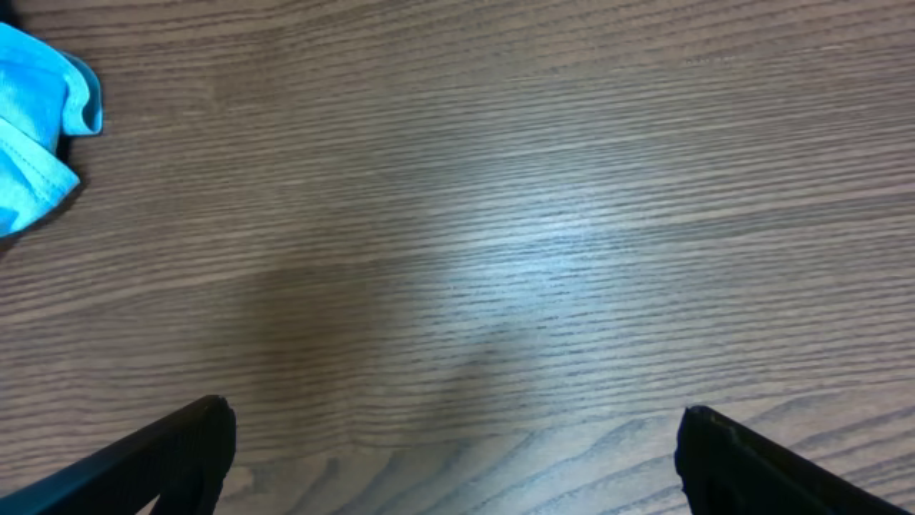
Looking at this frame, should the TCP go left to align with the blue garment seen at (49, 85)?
Yes.

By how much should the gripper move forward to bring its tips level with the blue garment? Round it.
6 in.

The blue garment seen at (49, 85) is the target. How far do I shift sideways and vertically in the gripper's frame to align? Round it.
7 in left, 2 in up.

